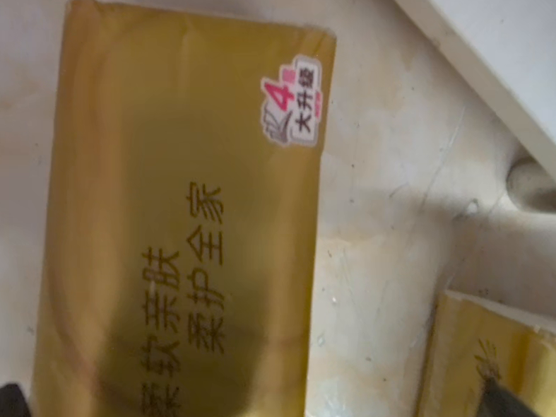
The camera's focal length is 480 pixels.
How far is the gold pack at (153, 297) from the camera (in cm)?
13.3
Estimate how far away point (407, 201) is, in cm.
21.4
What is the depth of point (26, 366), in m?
0.195
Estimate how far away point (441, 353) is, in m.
0.193
